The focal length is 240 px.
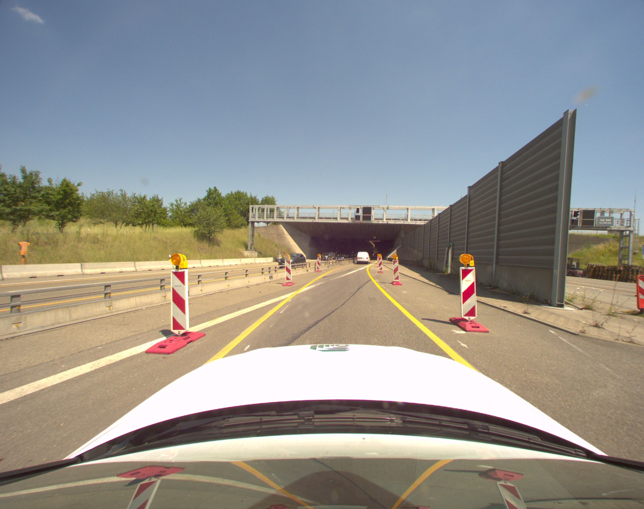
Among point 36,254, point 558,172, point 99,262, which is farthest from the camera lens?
point 99,262

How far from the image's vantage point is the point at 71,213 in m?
22.5

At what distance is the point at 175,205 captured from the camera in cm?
4167

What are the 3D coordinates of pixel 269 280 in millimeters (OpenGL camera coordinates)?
(-3216, -1542, -13568)

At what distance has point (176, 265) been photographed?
24.1 m

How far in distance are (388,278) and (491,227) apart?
589cm

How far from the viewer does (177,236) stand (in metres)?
32.3

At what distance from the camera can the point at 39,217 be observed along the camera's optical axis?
19686 mm

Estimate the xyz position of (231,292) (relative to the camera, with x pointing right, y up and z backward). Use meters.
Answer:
(-3.89, -1.57, -9.85)

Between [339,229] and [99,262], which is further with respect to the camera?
[339,229]

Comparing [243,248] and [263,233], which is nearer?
[243,248]

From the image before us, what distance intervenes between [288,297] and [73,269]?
59.1 ft

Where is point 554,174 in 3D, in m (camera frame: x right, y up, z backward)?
(7.24, 2.47, -7.66)

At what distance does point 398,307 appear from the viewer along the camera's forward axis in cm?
687

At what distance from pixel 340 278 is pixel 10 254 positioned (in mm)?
15570

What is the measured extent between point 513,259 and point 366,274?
9.53 metres

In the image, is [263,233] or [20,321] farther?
[263,233]

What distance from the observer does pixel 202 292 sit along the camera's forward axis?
897 centimetres

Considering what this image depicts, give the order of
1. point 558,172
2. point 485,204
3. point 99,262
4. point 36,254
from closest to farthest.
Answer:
1. point 558,172
2. point 485,204
3. point 36,254
4. point 99,262

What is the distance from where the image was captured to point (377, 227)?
187 feet

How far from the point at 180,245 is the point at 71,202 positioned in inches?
405

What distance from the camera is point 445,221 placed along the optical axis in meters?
20.8

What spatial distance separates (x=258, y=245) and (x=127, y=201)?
22683 millimetres
